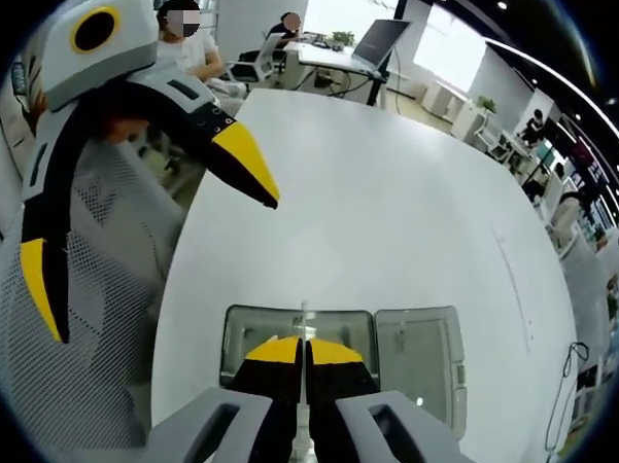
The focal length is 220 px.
the spot at pixel (x=336, y=202) distance to camera:
30 cm
closer to viewer the spot at pixel (x=449, y=100) vs the spot at pixel (x=186, y=186):
The spot at pixel (x=186, y=186)
the spot at pixel (x=238, y=236) observed depth:
24 cm
true distance the spot at pixel (x=449, y=100) to the spot at pixel (x=336, y=202):
471 cm
front-most of the spot at pixel (x=451, y=246), the spot at pixel (x=164, y=208):
The spot at pixel (x=164, y=208)
sensor-to-spot at pixel (x=478, y=280) distance:
27 cm
